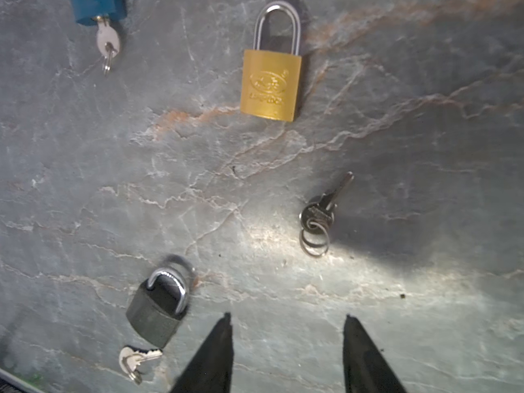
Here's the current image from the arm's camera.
If the gold padlock seen at (271, 69) were pushed directly away from the silver key seen at (133, 357), would it move to the right or left in the image? Answer: Right.
If pixel rows were numbered from the bottom of the photo upward, which of the silver padlock seen at (160, 302) or the gold padlock seen at (271, 69) would sit on a lower-numbered row? Answer: The silver padlock.
If the items were numbered upward starting from the bottom of the picture, which of the gold padlock seen at (271, 69) or the silver key seen at (133, 357) gets the larger number? Answer: The gold padlock.
If the image is turned a quarter turn clockwise, does the silver padlock seen at (160, 302) end up higher or lower than the gold padlock seen at (271, 69)? Answer: Higher.
